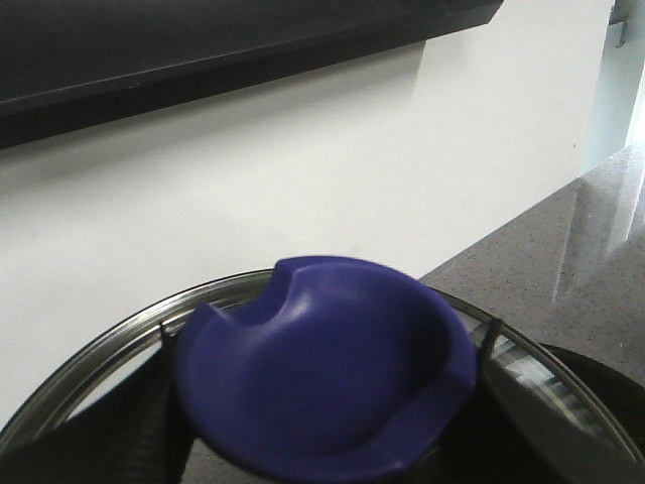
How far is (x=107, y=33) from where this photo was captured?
0.24 meters

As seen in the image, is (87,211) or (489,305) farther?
(489,305)

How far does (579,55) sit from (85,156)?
25.10 inches

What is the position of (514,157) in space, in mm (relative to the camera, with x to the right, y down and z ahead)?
(254, -85, 663)

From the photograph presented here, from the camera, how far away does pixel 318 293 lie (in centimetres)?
11.0

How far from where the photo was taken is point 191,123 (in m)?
0.34

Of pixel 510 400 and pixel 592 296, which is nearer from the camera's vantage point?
pixel 510 400

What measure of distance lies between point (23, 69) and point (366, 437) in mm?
222

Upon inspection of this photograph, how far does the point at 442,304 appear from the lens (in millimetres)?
105

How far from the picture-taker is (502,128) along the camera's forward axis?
0.61 meters

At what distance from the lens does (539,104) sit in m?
0.65

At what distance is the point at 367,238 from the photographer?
1.702ft

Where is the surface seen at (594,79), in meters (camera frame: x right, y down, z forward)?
(0.393, -0.207, 0.728)

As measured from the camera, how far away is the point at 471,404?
0.09 metres

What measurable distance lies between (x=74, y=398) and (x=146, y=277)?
21.7 centimetres

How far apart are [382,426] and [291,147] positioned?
0.33 m

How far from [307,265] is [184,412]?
0.04 m

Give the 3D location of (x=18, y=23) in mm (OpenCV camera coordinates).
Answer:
(-138, -90, 227)

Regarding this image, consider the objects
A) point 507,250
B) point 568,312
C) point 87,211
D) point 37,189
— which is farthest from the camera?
point 507,250

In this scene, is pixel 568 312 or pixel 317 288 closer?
pixel 317 288

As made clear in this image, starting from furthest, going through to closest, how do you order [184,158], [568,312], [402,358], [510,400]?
[568,312] > [184,158] > [402,358] > [510,400]

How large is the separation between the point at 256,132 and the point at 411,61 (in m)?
0.18

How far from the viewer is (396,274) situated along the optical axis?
112 millimetres
